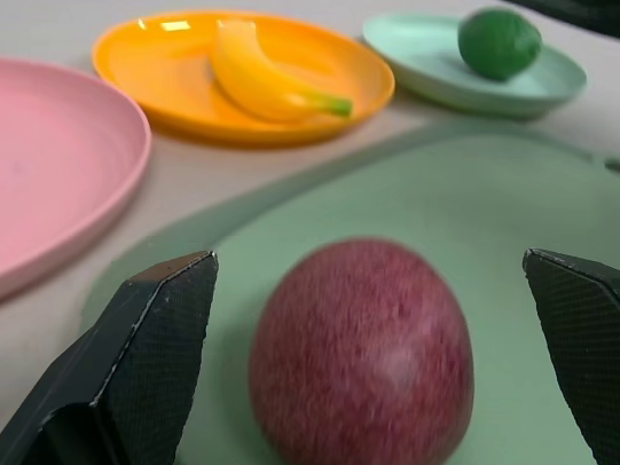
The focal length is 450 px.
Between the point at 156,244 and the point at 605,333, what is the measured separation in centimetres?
15.9

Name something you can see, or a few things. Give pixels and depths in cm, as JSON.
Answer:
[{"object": "ball", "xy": [362, 363], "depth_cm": 9.2}]

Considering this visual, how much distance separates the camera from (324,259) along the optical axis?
0.371 ft

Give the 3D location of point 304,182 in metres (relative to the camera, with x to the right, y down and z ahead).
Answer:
(-0.003, -0.025, 0.231)

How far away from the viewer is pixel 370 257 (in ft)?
0.370

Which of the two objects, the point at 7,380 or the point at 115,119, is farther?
the point at 115,119

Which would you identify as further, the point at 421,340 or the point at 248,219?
the point at 248,219

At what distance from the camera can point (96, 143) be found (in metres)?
0.229

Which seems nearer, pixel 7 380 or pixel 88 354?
pixel 88 354

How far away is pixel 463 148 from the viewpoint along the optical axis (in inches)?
10.89

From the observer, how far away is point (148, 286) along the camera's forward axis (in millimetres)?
76

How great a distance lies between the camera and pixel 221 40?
283 millimetres

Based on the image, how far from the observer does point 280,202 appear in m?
0.214

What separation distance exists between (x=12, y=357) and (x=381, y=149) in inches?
7.99

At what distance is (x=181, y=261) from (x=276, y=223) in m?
0.107

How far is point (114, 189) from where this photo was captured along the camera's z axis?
0.663ft

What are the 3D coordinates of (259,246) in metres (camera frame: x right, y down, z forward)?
(-0.020, 0.006, 0.187)

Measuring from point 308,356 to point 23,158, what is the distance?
19.7 cm
